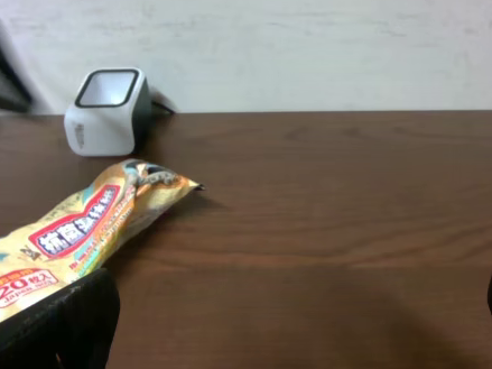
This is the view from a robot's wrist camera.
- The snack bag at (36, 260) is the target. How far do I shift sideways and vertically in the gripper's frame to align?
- Left 20.1 cm and down 11.1 cm
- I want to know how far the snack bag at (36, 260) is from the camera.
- Roughly 27.7 cm
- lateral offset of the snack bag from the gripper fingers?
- Left 20.1 cm
